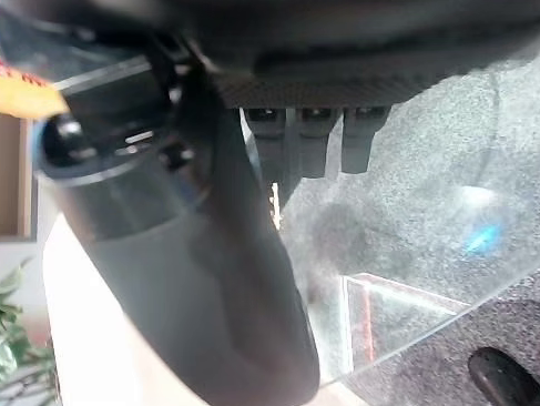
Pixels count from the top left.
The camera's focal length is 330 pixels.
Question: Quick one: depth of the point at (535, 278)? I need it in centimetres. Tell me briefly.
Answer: About 48 cm.

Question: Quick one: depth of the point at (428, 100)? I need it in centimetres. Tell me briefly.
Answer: About 58 cm.

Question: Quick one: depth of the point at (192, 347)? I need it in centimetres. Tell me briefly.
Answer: About 9 cm.

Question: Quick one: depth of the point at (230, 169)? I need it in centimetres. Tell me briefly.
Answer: About 7 cm.

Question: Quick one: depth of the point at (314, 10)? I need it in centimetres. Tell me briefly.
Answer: About 5 cm.

